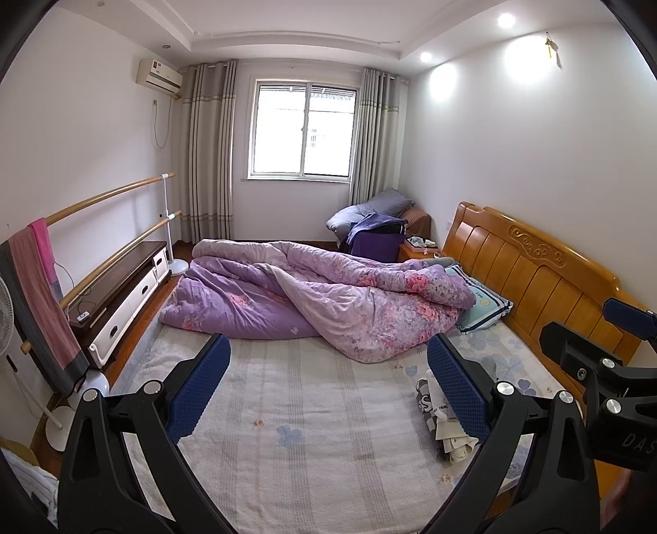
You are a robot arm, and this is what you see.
Distance (point (x=494, y=218), point (x=277, y=162)) (m) = 2.77
point (x=268, y=218) camera depth (m) = 3.39
camera depth of point (x=163, y=323) (m) = 1.06
camera-to-point (x=463, y=74) distance (m) = 1.65
farther from camera (point (x=277, y=162) vs point (x=467, y=76)) = point (x=277, y=162)
farther from camera (point (x=494, y=218) vs point (x=393, y=118)) = point (x=393, y=118)
point (x=163, y=323) ↔ point (x=268, y=218) distance (m) = 2.51
